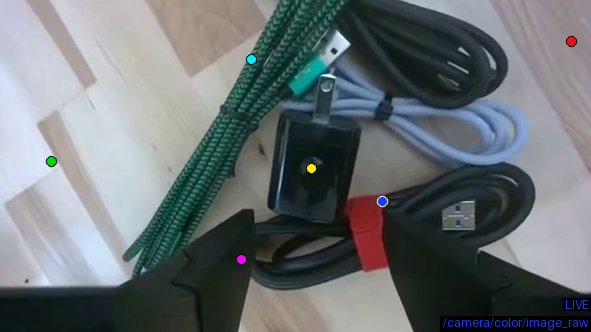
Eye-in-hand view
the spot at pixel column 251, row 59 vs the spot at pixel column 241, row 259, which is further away The spot at pixel column 251, row 59 is further.
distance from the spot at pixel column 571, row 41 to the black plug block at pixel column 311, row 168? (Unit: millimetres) Straight line: 125mm.
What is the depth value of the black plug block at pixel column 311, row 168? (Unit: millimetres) The camera is 127mm from the black plug block at pixel column 311, row 168.
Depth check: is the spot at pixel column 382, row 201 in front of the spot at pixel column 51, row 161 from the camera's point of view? yes
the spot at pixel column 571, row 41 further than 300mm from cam no
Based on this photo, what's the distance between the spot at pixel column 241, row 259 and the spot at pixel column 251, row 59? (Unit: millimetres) Just about 84mm.
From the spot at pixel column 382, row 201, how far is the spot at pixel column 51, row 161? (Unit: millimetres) Around 174mm.
